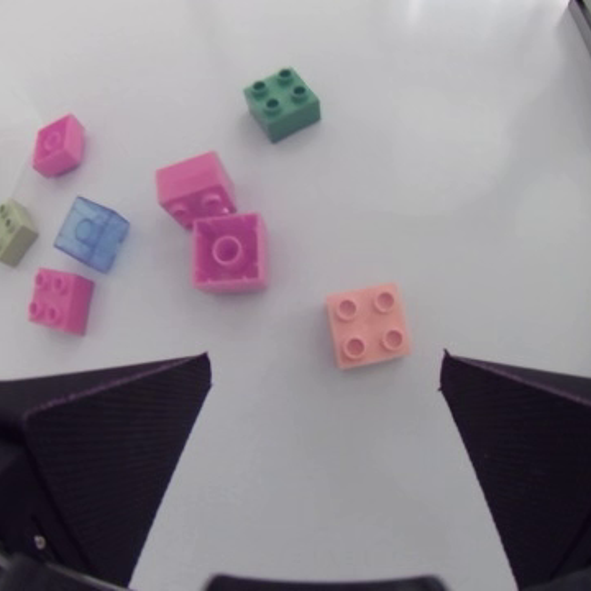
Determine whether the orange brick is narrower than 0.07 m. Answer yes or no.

yes

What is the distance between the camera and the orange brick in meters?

around 0.152 m

